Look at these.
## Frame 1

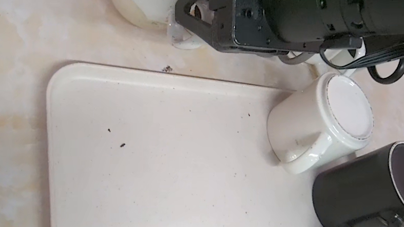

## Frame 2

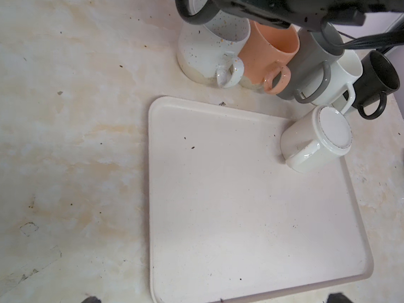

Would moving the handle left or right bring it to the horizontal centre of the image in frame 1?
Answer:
left
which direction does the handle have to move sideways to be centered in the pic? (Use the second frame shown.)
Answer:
left
